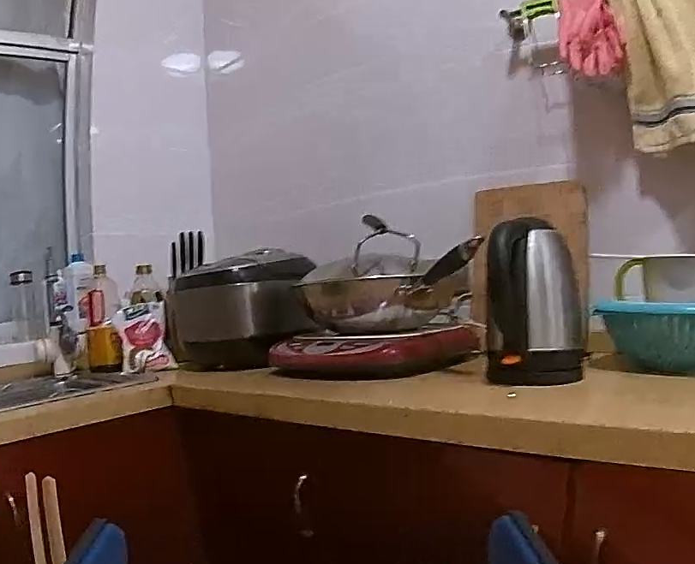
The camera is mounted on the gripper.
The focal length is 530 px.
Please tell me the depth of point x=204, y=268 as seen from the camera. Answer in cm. 108.1
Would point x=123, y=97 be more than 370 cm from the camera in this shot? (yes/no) no
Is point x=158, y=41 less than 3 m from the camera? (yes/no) yes
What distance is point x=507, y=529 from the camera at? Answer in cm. 10.5
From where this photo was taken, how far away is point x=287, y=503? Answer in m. 0.748
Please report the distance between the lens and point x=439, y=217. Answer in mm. 1230
